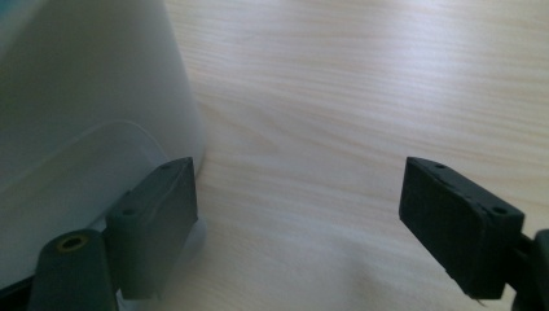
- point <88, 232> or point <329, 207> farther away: point <329, 207>
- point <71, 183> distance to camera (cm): 7
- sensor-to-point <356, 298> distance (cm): 13
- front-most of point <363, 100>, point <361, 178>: point <361, 178>
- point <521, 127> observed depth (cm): 17
